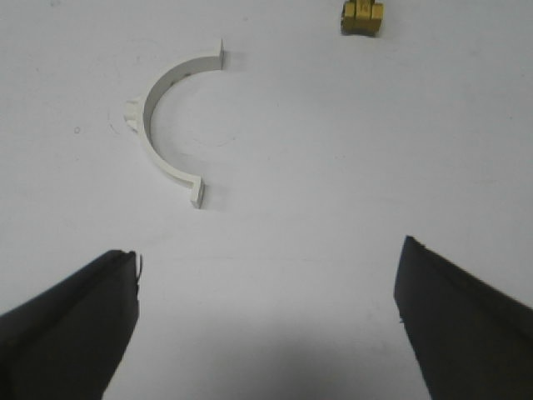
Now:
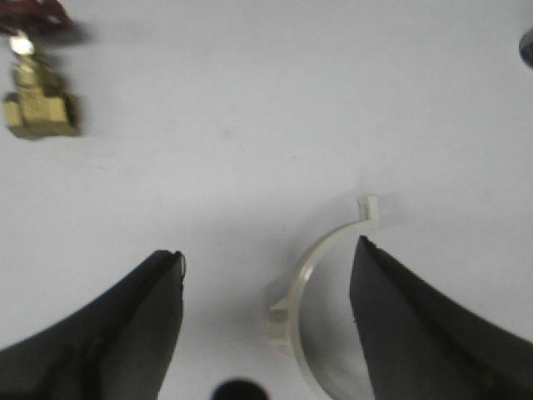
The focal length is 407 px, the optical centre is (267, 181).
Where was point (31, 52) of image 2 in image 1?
out of view
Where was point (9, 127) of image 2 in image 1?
[346, 17]
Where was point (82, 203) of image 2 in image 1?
[373, 77]
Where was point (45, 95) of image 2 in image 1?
[370, 2]
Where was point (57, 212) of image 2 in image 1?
[356, 78]
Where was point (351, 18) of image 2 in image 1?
out of view
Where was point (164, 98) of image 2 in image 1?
[432, 25]
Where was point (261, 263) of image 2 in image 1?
[493, 137]
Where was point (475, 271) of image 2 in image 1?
out of view
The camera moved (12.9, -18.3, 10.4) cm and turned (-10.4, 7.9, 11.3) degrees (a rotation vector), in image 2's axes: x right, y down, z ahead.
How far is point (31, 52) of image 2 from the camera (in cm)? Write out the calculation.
Match in image 1: out of view, so can't triangulate
Depth ≈ 23.0 cm
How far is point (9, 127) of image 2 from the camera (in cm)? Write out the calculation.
Match in image 1: (346, 17)
Lens distortion: small
Corrected for the turn = (346, 17) rotated by (10.4, -7.9, -11.3) degrees = (250, -82)
Parallax in x = 250 - 9 = 241 px
Pixels from centre = 250 - 267 = -17 px
Depth = (focal length · move right - pixels from centre · move ahead) / parallax = (407 · 12.9 - (-17) · 10.4) / 241 = (5250.3 - (-176.8)) / 241 = 5427.1 / 241 = 22.5 cm
